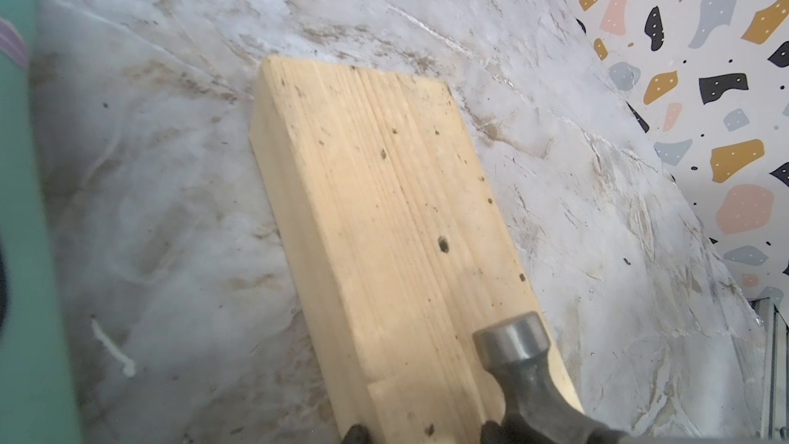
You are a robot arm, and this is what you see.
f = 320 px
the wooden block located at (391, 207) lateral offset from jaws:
left 0.011 m
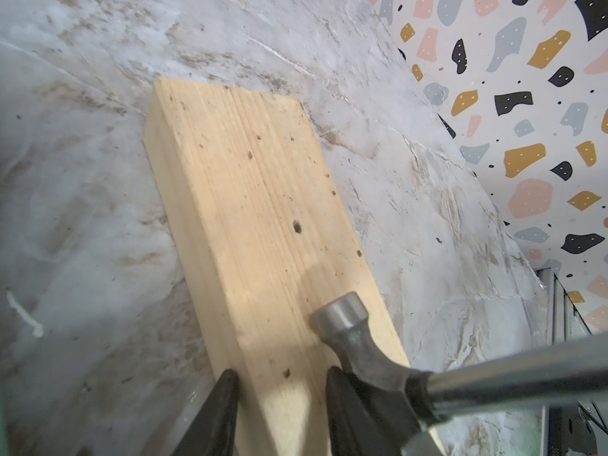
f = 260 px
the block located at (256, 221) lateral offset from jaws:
left 0.010 m
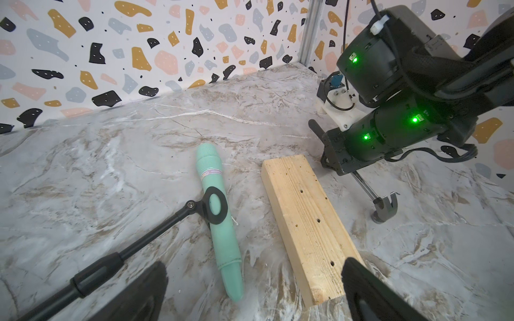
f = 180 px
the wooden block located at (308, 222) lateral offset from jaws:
right 0.075 m
